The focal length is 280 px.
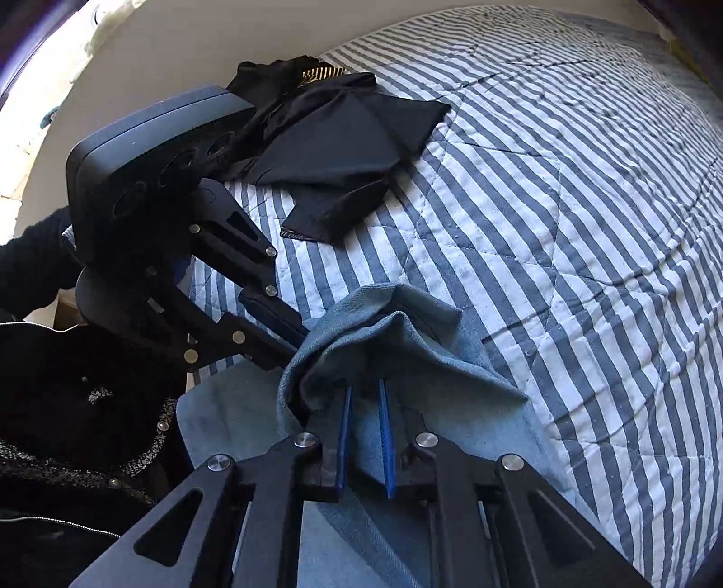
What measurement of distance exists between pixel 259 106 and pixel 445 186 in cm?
27.7

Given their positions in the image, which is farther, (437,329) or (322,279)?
(322,279)

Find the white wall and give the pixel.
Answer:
[190,49]

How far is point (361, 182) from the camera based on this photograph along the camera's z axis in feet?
0.71

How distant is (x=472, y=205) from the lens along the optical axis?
0.19 metres

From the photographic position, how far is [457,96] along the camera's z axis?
236mm

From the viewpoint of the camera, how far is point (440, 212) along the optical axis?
0.20 metres

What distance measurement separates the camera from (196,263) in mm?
295

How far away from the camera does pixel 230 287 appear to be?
0.854 ft

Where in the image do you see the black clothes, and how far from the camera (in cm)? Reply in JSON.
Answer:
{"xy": [343, 149], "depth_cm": 22.9}

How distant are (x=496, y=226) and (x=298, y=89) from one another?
32.1 cm

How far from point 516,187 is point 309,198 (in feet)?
0.60

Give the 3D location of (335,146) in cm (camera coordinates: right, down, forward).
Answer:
(-2.6, -15.8, 23.4)

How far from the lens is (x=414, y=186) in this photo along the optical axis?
0.22m

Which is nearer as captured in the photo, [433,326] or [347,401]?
[347,401]

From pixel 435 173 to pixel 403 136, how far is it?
0.06 metres

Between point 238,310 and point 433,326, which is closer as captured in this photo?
point 433,326

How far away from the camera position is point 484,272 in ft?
0.57

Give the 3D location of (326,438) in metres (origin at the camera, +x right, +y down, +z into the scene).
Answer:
(-0.011, 0.039, 0.079)
